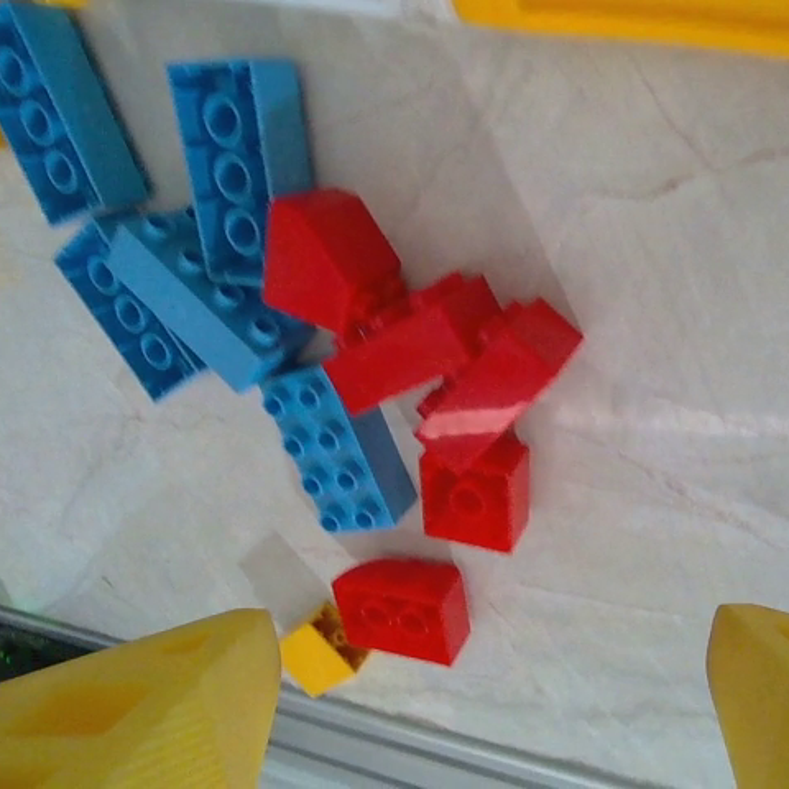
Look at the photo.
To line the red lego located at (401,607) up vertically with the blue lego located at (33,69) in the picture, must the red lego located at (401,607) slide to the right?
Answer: no
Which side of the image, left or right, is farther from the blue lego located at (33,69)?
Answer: right
